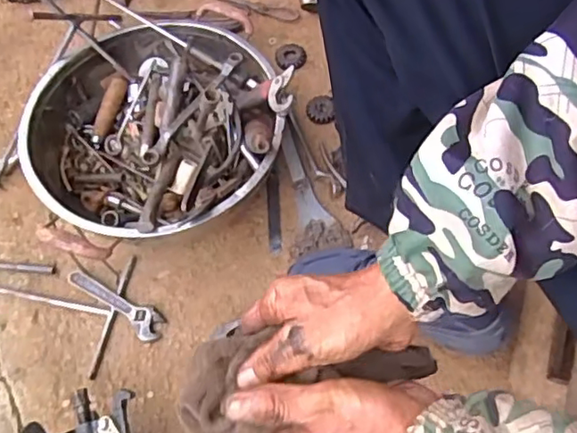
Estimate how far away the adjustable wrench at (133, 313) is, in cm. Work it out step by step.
Opposite edges: (77, 269), (159, 338)
True size across the line of sight ~ 13.8 cm
Size in pixels = sqrt((159 - 77)**2 + (338 - 269)**2) = 107 px
Focal length ~ 590 px
Distance = focal length * true size / size in pixels = 590 * 13.8 / 107 = 76.1 cm
